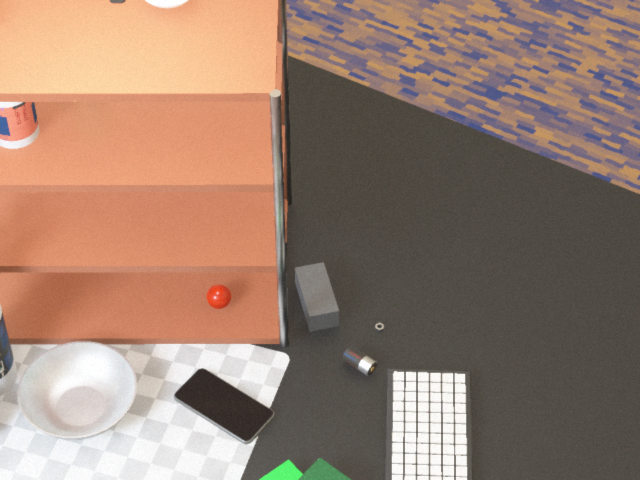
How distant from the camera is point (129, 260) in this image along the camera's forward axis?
2.386 m

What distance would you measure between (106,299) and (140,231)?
0.631ft

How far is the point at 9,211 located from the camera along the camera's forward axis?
245.4 centimetres

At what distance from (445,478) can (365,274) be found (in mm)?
424

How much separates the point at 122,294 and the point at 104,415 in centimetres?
23.2

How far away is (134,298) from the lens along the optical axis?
256.7 cm

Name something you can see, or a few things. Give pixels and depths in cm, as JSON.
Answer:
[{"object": "ball", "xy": [218, 296], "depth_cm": 252.3}, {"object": "block", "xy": [316, 296], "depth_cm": 253.9}]

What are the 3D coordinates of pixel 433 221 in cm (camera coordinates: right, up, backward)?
(19.4, 3.2, -269.6)

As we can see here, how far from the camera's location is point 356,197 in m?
2.734

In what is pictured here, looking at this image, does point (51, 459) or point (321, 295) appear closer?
point (51, 459)

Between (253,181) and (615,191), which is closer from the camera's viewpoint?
(253,181)

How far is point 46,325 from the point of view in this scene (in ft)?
8.304

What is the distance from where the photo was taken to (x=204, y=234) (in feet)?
7.940

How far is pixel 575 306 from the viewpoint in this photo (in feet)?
8.438

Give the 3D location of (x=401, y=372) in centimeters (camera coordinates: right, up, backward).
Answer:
(12.7, -20.7, -246.5)

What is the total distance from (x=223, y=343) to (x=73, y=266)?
0.288 meters

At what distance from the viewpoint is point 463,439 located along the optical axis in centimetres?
238.1

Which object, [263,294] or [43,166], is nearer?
[43,166]
